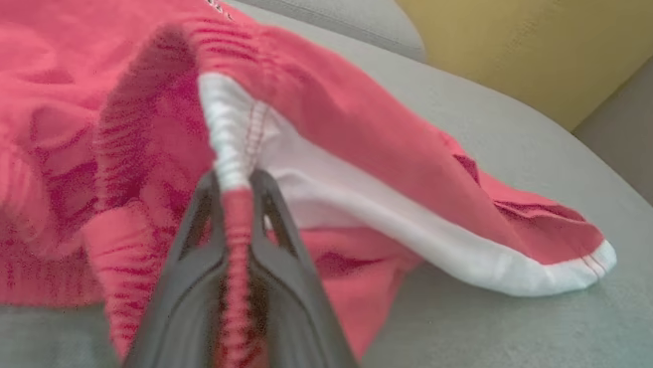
Question: is the waistband @ x=236, y=67 further away than 200 mm from cam
Answer: No.

Question: Where along the depth axis is the surface at x=48, y=318, counting from the camera, in mm?
Answer: 125

Question: What's the range from the camera to the surface at x=460, y=307, in mm?
Answer: 233

Question: Is the surface at x=608, y=274 more remote from the camera than the surface at x=19, y=207?
Answer: Yes.

Question: Tell me the distance from the viewpoint to the surface at x=140, y=188. Use mm.
Answer: 129

Question: Find the depth of the surface at x=604, y=71. Use mm.
Answer: 845

